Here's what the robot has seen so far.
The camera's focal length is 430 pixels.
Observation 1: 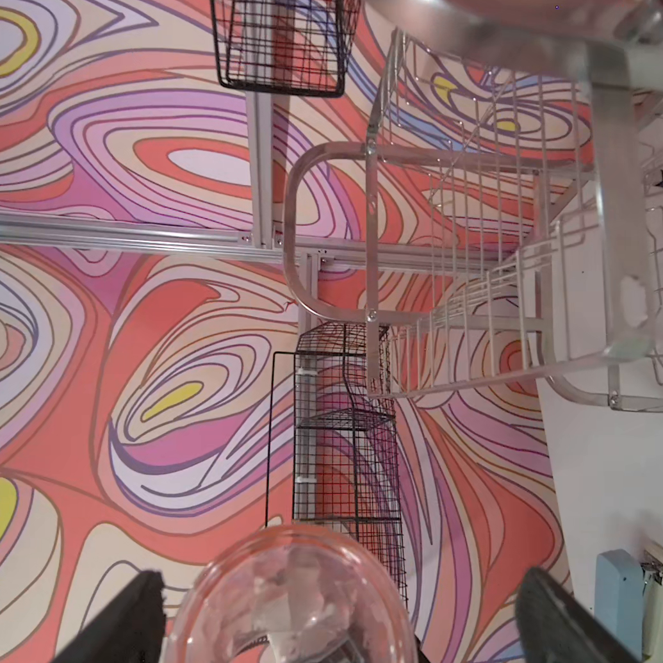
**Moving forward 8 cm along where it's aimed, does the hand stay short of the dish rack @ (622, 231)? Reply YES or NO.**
NO

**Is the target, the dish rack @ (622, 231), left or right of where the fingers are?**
right

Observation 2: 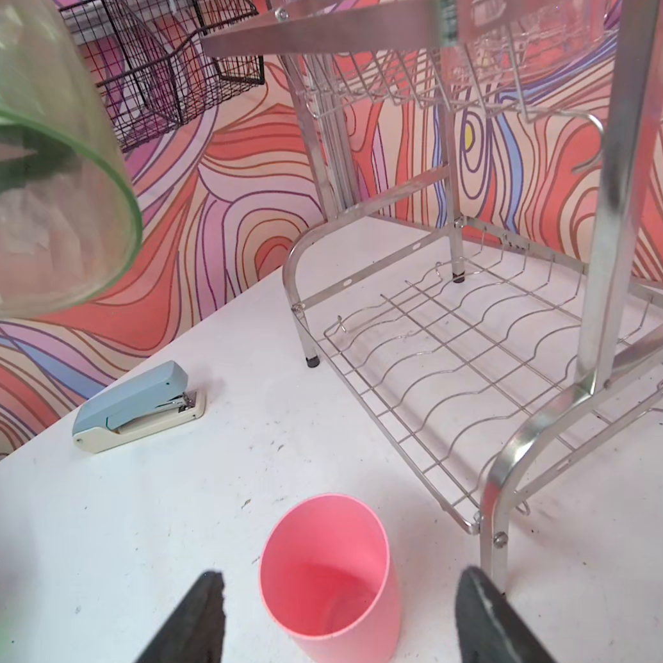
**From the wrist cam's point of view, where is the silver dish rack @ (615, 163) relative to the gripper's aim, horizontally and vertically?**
right 10.7 cm, up 7.3 cm

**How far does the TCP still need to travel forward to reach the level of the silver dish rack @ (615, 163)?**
10.7 cm

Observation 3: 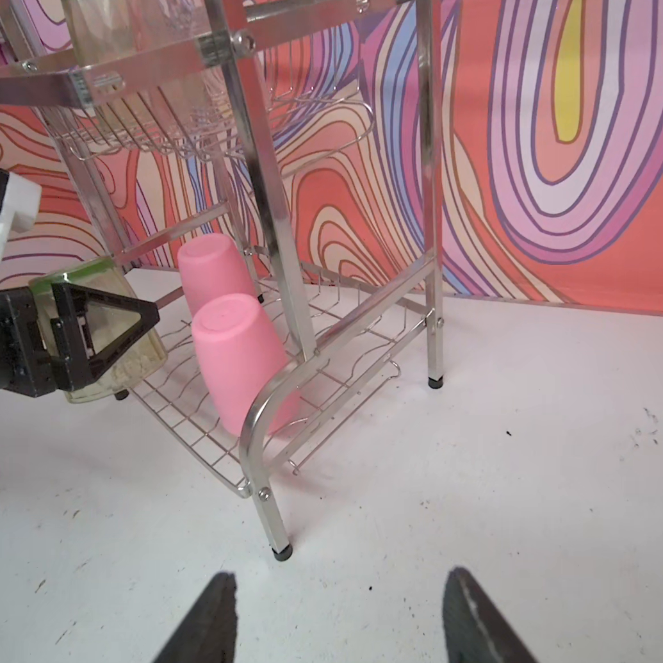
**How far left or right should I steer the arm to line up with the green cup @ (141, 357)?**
left 15.1 cm

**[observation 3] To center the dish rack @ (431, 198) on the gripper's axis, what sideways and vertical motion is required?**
right 8.6 cm, up 3.1 cm

